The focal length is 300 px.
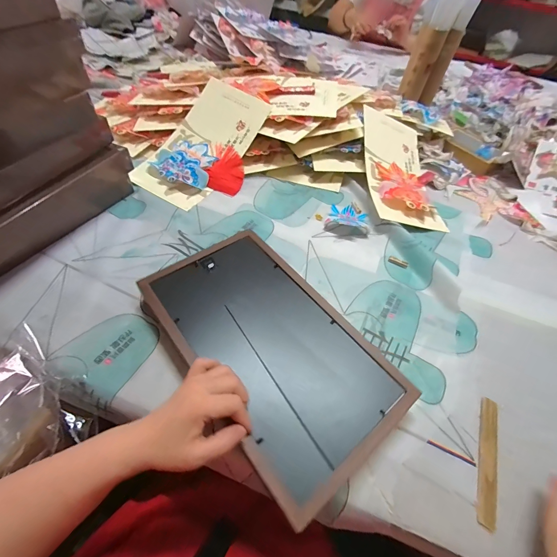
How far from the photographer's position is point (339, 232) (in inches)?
23.09

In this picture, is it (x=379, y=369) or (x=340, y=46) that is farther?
(x=340, y=46)

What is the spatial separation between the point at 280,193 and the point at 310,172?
10.6 centimetres

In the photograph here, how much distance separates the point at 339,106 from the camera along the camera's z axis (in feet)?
2.286

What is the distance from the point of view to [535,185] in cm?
78.3

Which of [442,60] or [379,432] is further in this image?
[442,60]

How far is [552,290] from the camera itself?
545 millimetres

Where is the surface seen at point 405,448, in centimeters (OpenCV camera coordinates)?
(15.2, 20.3, 35.4)

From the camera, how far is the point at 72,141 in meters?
0.515

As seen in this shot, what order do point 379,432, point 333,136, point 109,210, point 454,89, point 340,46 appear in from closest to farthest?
point 379,432
point 109,210
point 333,136
point 454,89
point 340,46

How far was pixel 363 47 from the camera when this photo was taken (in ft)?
4.801

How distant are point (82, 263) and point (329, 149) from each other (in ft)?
1.845

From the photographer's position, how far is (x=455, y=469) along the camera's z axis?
349mm

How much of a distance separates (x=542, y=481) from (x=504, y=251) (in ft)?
1.389

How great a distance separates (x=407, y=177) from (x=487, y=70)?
1.034 m

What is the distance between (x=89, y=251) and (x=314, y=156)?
0.507m

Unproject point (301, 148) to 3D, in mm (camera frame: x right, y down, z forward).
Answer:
(53, -303, 690)

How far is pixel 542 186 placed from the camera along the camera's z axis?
0.778m

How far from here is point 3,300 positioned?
17.08 inches

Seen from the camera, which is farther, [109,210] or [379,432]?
[109,210]

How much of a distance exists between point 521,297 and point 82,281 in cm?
74.5

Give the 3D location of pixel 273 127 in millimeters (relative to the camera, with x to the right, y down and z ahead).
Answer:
(-11, -344, 672)

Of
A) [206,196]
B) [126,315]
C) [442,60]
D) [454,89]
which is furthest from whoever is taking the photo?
[454,89]
